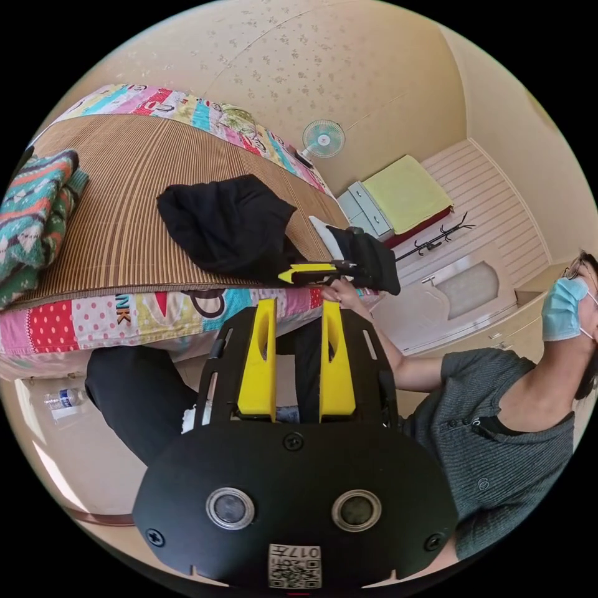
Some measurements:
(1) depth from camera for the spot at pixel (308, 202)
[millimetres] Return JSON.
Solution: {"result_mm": 972}
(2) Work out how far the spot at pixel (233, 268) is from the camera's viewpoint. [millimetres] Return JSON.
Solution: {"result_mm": 360}
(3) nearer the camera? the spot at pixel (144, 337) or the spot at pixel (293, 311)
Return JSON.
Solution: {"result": "spot at pixel (144, 337)"}
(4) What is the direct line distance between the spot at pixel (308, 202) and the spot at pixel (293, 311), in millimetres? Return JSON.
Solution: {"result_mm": 777}
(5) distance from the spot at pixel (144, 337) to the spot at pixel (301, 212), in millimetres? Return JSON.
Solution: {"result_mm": 851}
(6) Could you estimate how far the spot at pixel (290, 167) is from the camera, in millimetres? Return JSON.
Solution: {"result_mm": 1073}
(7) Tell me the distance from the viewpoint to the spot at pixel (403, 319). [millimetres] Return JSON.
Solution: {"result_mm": 2482}
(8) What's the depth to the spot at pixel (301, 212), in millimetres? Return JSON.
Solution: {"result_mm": 834}
